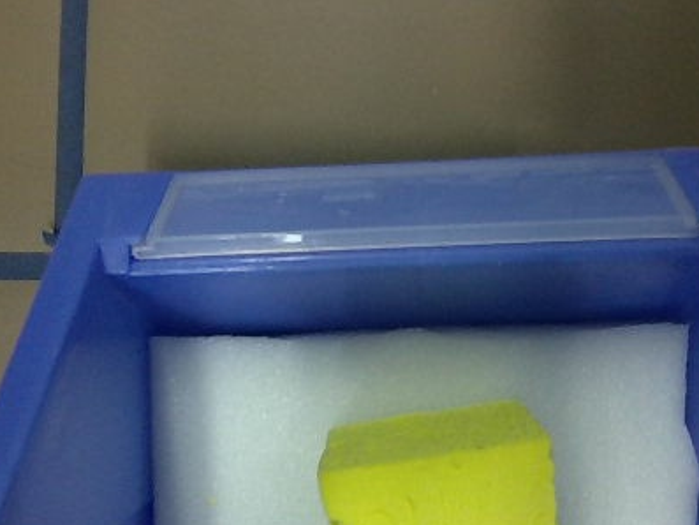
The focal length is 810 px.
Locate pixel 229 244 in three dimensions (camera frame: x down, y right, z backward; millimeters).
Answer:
(-5, -33, -225)

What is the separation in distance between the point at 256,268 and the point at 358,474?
64mm

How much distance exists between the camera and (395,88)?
0.964ft

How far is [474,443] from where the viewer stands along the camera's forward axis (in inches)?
8.05

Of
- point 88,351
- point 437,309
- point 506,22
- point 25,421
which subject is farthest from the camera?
point 506,22

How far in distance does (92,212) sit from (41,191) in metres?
0.08

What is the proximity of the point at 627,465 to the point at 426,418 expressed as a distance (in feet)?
0.21

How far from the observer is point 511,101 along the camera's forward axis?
11.46 inches

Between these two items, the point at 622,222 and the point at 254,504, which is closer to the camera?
the point at 622,222

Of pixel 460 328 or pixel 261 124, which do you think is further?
pixel 261 124

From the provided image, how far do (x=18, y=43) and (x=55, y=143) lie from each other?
0.130ft

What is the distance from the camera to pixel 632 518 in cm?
24.9

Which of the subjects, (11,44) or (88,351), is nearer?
(88,351)

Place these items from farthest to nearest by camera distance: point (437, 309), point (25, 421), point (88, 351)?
point (437, 309) > point (88, 351) > point (25, 421)

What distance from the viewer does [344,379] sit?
256 millimetres

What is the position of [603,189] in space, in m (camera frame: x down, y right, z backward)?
(-0.021, 0.072, -0.231)

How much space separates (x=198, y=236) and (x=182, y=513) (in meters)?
0.09

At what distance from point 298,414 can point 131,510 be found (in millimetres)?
57

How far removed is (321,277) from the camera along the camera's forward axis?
229 mm

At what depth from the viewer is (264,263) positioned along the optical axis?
8.84 inches

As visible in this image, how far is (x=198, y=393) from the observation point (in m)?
0.26

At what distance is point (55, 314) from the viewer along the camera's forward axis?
8.22 inches

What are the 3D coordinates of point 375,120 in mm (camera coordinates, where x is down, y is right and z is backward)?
(-51, 10, -294)
